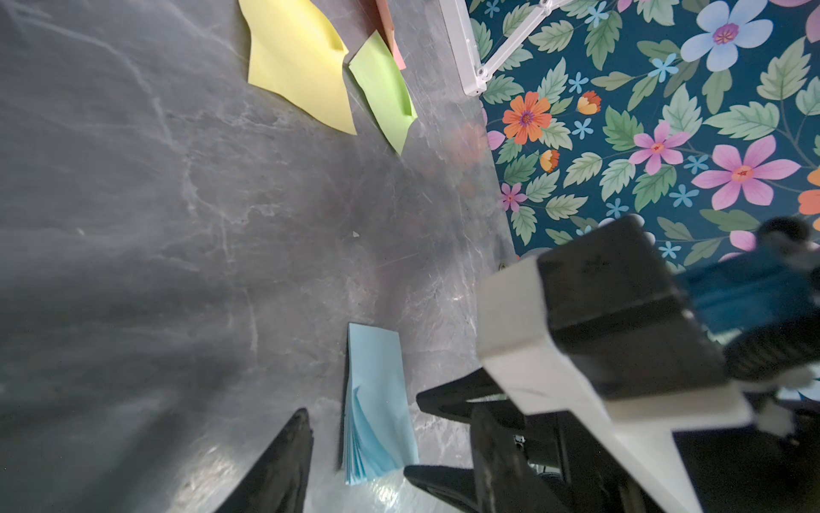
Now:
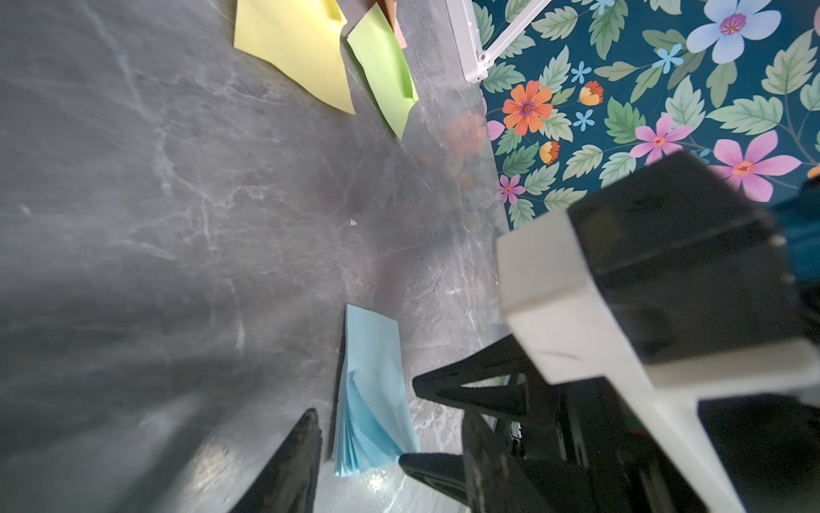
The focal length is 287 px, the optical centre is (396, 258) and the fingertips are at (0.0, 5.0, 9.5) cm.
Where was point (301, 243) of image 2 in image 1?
[308, 254]
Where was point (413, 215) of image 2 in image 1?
[413, 225]
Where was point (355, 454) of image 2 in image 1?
[362, 464]
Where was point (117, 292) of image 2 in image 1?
[152, 299]
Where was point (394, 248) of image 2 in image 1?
[395, 257]
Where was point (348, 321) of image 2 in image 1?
[351, 338]
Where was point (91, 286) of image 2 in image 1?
[131, 294]
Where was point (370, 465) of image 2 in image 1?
[376, 474]
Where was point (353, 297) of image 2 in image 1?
[356, 304]
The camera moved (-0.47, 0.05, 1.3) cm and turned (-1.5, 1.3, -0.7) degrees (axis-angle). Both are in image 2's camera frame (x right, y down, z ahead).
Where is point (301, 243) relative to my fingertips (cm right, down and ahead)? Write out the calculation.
Match in image 1: (308, 254)
Lens distortion: small
Without the rotation = (308, 254) rotated by (1.5, -1.3, 0.7) degrees = (301, 245)
Shift in y = 245 − 243 = 2 px, too small to triangulate
Depth by eye ≈ 14.2 cm
Right of the camera = (x − centre x) × depth / focal length = (301 − 396) × 14.2 / 287 = -4.7 cm
Down from the camera = (y − centre y) × depth / focal length = (243 − 258) × 14.2 / 287 = -0.7 cm
Offset = (right, down, depth) − fingertips = (-4.7, -0.7, 14.2) − (0.0, 5.0, 9.5) = (-4.7, -5.7, 4.7) cm
If I closed now, would that point be between the fingertips? no
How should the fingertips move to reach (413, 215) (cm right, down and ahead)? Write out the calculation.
Match in image 1: (413, 225)
Lens distortion: small
Without the rotation = (413, 225) rotated by (1.5, -1.3, 0.7) degrees = (407, 218)
Shift in x = 407 − 413 = -6 px, too small to triangulate
Depth by eye ≈ 24.1 cm
Right of the camera ≈ 1.4 cm
Down from the camera ≈ -3.4 cm
Offset = (right, down, depth) − fingertips = (1.4, -3.4, 24.1) − (0.0, 5.0, 9.5) = (1.4, -8.4, 14.6) cm
If I closed now, would that point be between the fingertips? no
